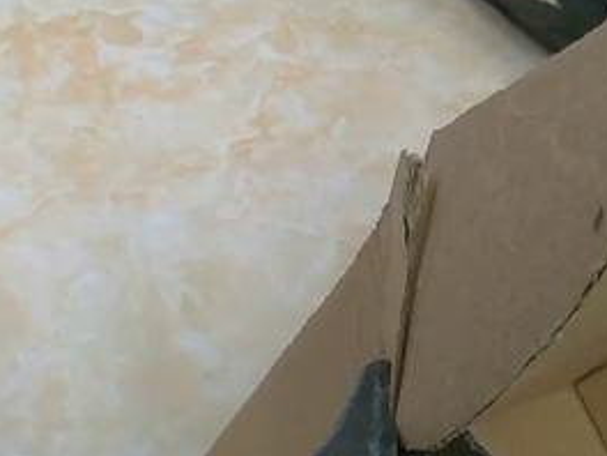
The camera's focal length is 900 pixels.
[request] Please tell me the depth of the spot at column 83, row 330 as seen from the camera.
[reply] That's 17.0 in.
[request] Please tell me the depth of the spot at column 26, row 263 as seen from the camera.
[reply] That's 17.5 in.
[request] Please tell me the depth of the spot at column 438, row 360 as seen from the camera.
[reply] That's 4.6 in.
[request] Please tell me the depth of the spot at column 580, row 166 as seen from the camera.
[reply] That's 4.0 in.
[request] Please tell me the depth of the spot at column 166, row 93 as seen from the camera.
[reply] That's 20.6 in.
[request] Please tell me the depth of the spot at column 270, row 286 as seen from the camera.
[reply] That's 18.5 in.
